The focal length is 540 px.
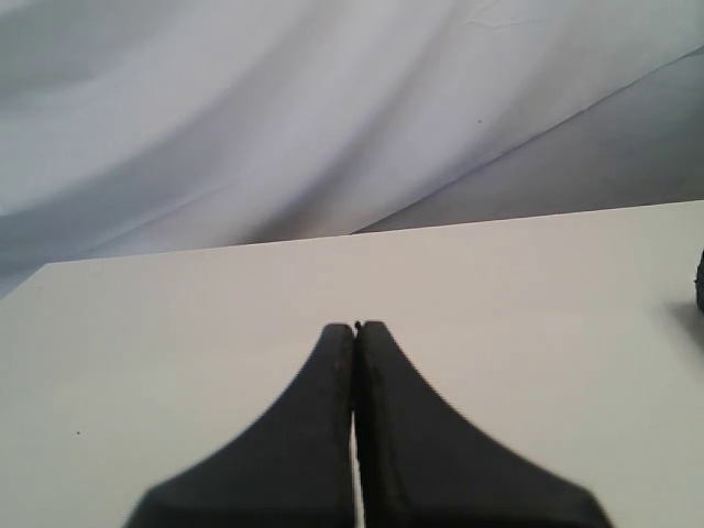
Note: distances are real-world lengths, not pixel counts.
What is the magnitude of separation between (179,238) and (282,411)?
0.988 m

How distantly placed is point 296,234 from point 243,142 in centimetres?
19.2

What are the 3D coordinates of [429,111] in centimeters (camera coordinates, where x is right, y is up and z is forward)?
(13.4, 21.5, 91.3)

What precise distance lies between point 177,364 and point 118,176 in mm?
571

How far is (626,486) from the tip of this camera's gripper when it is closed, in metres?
0.278

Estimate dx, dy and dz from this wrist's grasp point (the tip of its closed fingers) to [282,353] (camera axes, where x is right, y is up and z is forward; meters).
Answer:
(-0.062, -0.070, 0.366)

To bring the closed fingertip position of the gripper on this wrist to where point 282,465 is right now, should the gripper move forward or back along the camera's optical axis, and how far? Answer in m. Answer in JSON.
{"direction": "back", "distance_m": 0.056}

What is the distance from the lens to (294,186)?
37.88 inches

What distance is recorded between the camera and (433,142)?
932mm

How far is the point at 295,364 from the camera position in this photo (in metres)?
0.467

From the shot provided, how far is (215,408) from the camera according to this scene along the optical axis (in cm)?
43.0

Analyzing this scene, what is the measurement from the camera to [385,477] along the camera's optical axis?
62mm

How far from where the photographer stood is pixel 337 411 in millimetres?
79

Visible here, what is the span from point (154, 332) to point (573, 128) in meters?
0.746

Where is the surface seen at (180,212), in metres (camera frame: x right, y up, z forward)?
(-0.314, 0.050, 1.009)

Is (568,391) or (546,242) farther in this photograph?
(546,242)

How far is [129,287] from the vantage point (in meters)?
0.652

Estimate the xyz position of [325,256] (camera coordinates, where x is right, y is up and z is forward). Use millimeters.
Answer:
(-31, -21, 663)

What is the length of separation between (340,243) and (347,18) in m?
0.396

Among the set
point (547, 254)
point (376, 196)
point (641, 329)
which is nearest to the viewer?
point (641, 329)

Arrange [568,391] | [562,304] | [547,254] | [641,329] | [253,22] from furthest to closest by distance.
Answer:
[253,22], [547,254], [562,304], [641,329], [568,391]

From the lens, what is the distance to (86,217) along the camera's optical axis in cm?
99.3

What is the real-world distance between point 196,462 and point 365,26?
0.707 metres

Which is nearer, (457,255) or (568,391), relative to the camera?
(568,391)

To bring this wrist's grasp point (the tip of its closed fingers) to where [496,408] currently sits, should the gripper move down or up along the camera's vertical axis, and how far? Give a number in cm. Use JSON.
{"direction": "down", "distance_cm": 8.9}

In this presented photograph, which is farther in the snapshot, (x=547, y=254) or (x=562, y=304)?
(x=547, y=254)

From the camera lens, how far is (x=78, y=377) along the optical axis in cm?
49.4
